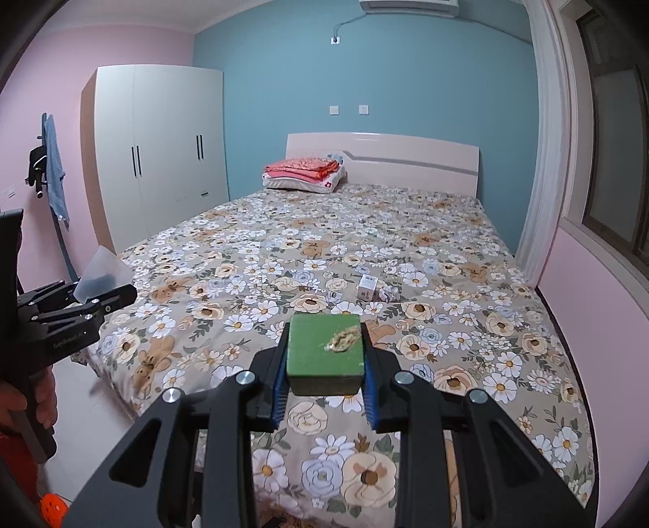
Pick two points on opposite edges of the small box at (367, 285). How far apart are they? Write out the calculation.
True size ≈ 6.9 cm
Endpoints: (367, 275), (367, 301)
Size in pixels = 301 - 275 = 26 px
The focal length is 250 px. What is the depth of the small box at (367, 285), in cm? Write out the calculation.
Distance from the camera = focal length · true size / size in pixels = 250 · 6.9 / 26 = 66.3 cm
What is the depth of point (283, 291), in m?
0.663
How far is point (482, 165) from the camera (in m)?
1.636
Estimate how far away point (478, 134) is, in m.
1.528
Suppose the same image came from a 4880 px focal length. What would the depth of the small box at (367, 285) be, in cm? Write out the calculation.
Distance from the camera = focal length · true size / size in pixels = 4880 · 6.9 / 26 = 1295.1 cm
